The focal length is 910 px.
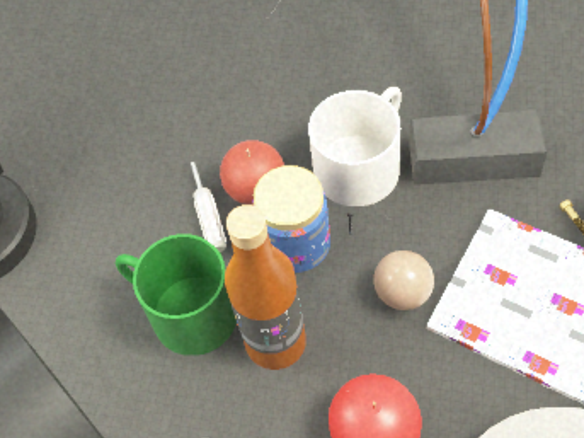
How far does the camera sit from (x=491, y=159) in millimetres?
931

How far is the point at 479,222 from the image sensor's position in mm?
942

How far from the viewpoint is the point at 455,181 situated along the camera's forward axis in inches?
38.00

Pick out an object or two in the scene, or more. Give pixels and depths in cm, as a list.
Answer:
- screwdriver [208, 213]: 95.0 cm
- book [569, 319]: 87.3 cm

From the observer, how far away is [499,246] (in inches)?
36.10

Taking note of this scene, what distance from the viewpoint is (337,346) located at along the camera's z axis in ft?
2.908

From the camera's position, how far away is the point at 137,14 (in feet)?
3.714
